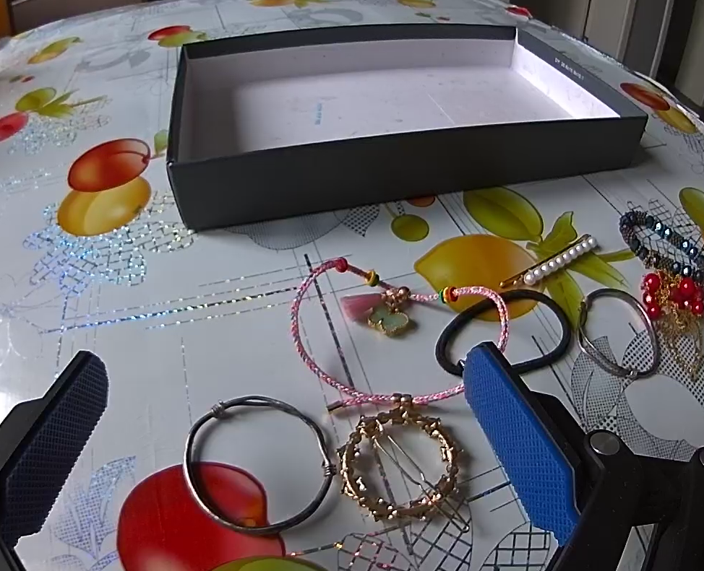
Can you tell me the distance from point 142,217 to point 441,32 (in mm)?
283

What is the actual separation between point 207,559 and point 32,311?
0.138 m

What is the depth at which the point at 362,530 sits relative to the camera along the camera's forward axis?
4.96 inches

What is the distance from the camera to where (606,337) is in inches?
6.97

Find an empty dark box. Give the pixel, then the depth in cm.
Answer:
(403,175), 21.6 cm

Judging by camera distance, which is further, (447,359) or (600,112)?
(600,112)

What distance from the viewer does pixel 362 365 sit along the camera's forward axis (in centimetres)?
16.7

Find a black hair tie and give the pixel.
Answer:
[504,337]

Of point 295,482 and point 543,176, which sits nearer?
point 295,482

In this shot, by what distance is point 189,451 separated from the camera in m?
0.138

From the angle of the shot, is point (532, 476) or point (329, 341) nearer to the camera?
point (532, 476)

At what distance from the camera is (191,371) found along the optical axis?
15.9 cm

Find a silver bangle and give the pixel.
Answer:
(259, 465)

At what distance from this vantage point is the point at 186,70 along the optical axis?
0.282m

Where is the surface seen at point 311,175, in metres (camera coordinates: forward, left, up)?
(0.201, 0.018, 0.051)

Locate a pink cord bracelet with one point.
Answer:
(396, 330)

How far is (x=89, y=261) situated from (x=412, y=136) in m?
0.168

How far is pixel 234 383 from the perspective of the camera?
0.157 m

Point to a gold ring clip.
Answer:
(400,467)

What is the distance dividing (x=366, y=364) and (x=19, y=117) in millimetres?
362

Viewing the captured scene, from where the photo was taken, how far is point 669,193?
252 millimetres

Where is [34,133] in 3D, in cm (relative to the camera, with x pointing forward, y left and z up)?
(27.2, 25.0, 11.6)
